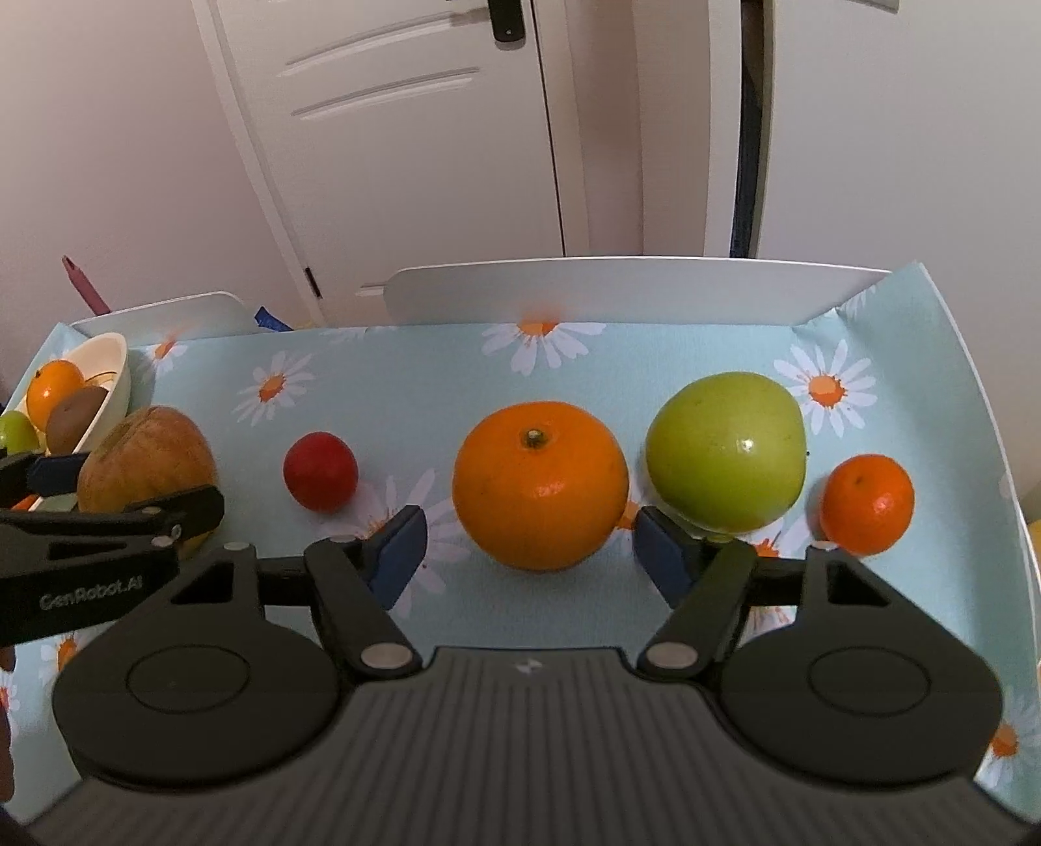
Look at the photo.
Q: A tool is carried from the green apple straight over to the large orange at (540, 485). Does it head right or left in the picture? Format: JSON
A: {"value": "left"}
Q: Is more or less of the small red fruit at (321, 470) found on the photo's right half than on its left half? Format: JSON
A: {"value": "less"}
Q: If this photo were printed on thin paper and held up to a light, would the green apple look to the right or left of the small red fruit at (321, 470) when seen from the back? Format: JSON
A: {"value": "left"}
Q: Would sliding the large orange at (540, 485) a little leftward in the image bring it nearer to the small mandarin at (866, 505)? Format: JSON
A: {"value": "no"}
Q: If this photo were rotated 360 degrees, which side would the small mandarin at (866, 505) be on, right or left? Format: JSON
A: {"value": "right"}
